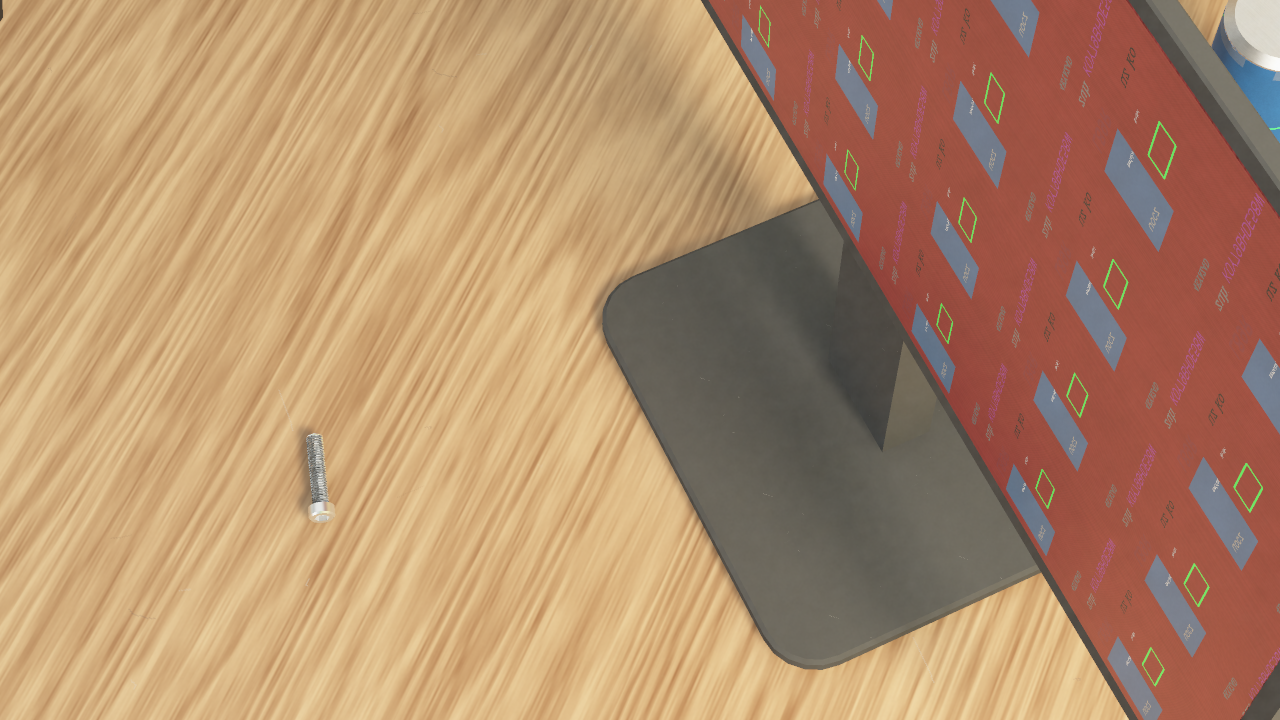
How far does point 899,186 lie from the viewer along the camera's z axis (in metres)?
0.894

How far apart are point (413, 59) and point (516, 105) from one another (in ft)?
0.202

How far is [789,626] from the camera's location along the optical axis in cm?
105.9

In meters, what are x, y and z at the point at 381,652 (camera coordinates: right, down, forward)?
(-0.118, 0.133, 1.066)

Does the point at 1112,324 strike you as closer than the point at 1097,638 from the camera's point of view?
Yes

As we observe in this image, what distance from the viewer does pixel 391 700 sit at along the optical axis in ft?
3.463

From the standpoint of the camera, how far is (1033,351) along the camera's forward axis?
2.722ft

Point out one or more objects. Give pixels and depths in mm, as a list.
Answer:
- bolt (318, 481): 1096 mm

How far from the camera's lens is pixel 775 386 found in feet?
3.660

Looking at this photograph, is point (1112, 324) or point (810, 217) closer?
point (1112, 324)

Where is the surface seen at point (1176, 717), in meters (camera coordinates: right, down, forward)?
(0.192, 0.128, 0.841)

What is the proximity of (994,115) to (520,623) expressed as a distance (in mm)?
397

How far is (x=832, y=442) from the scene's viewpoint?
1102mm

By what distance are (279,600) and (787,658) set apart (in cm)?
23.5

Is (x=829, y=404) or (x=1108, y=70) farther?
(x=829, y=404)

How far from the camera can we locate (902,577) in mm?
1070

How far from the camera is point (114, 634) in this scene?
1.072m

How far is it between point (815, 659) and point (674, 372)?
158mm
